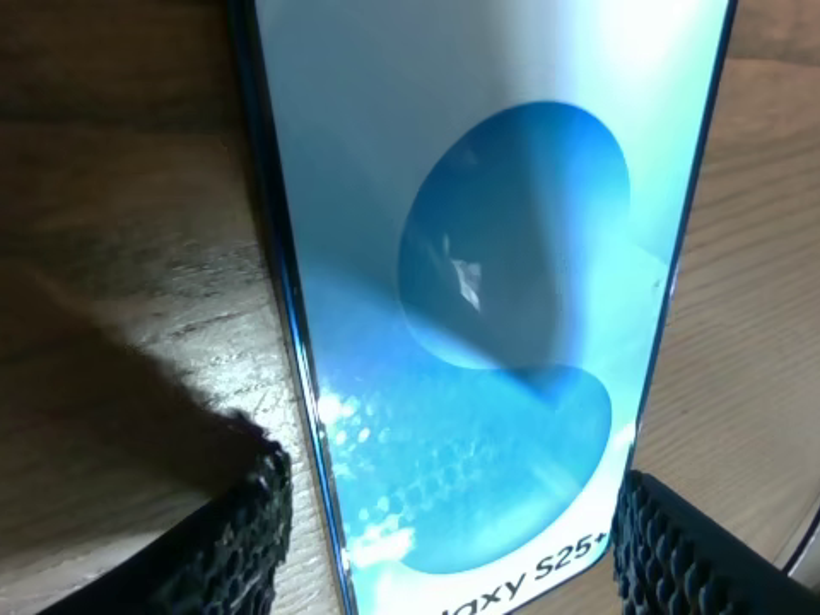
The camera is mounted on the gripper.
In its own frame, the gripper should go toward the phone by 0cm to the right and 6cm up.
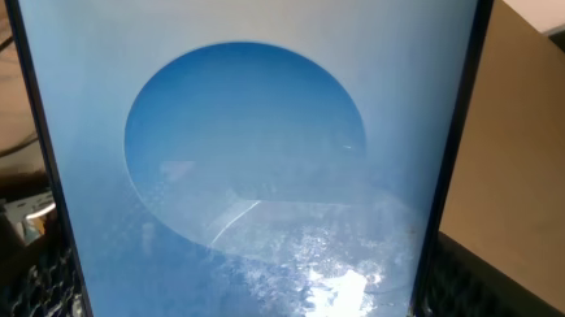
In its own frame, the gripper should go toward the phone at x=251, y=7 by 0cm to the right and 6cm up.
